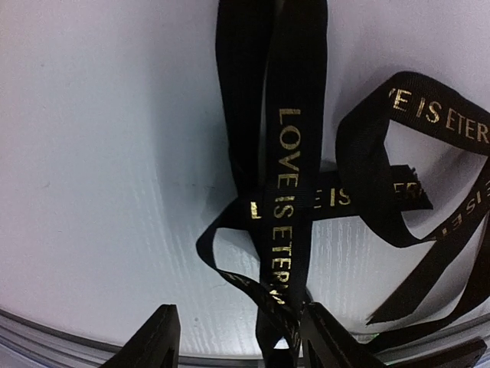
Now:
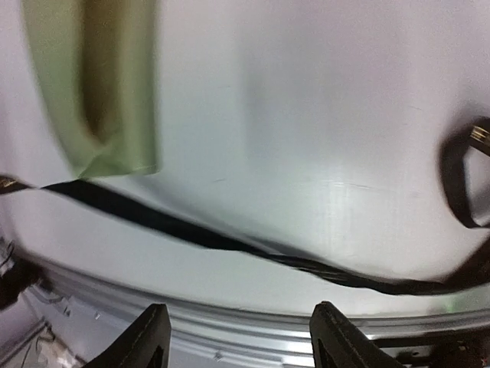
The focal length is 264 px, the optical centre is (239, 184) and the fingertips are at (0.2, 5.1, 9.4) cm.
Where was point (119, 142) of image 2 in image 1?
out of view
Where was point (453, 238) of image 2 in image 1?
[377, 270]
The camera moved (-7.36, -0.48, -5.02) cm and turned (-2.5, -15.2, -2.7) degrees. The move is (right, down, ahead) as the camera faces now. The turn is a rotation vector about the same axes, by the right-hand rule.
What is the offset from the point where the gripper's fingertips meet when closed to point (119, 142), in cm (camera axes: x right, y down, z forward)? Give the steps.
In image 1: out of view, so can't triangulate
Depth ~ 23.8 cm
Right of the camera ~ -11.7 cm
Down from the camera ~ -4.1 cm
Offset = (right, down, depth) - fingertips = (-11.7, -4.1, 23.8) - (0.2, 5.1, 9.4) = (-11.9, -9.2, 14.4) cm
Is that point where the fingertips would close? no
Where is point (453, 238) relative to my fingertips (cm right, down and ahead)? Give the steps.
In image 1: (377, 270)
Lens distortion: too large to triangulate
Depth ~ 16.1 cm
Right of the camera ~ 17.3 cm
Down from the camera ~ 4.4 cm
Offset = (right, down, depth) - fingertips = (17.3, 4.4, 16.1) - (0.2, 5.1, 9.4) = (17.1, -0.7, 6.7) cm
Is that point where the fingertips would close? no
